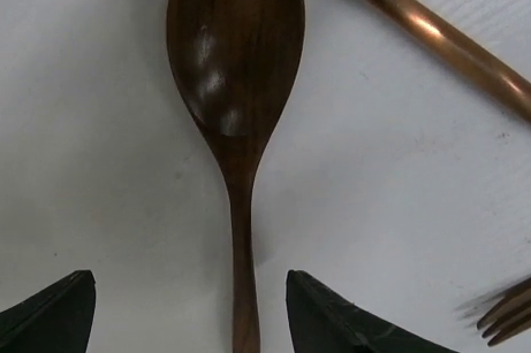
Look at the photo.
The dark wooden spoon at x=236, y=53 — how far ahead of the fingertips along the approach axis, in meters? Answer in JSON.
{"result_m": 0.015}

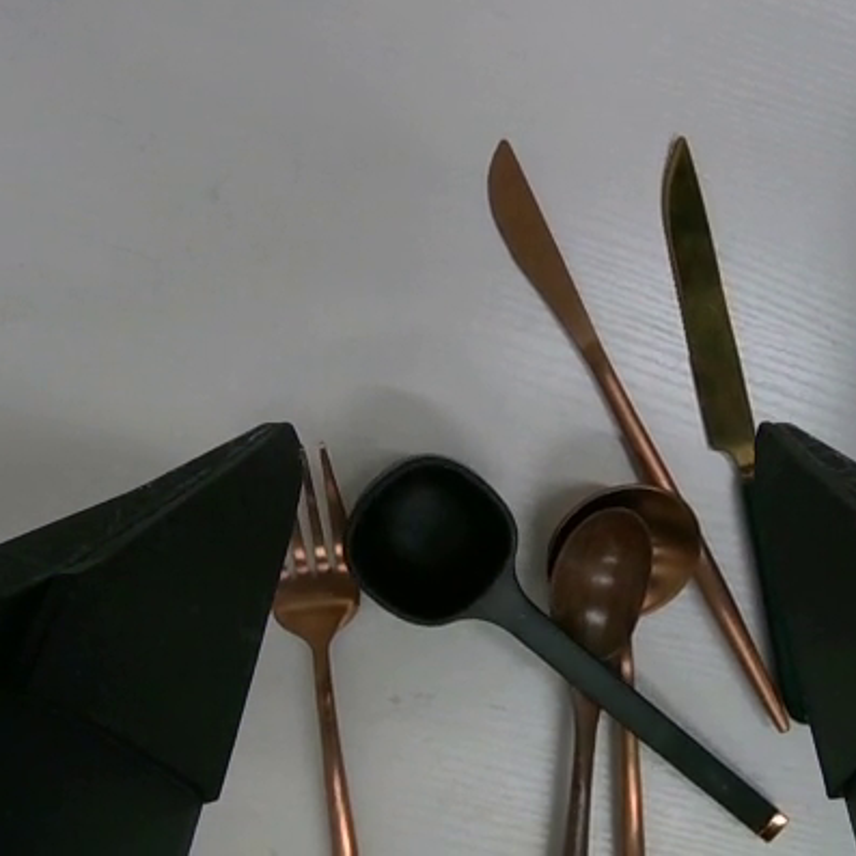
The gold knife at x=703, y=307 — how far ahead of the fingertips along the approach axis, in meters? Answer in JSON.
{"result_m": 0.106}

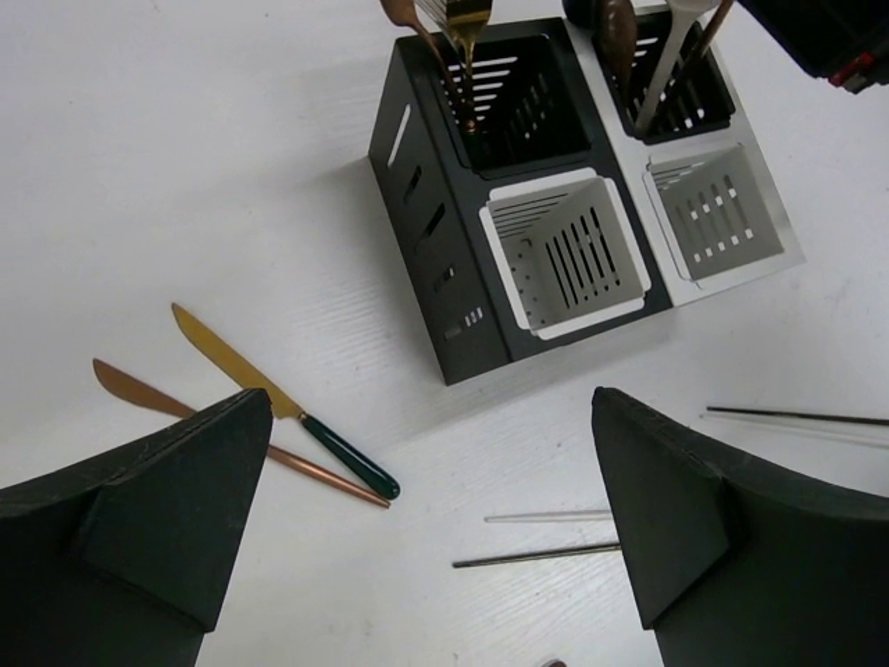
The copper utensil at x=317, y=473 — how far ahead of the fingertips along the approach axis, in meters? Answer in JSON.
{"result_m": 0.078}

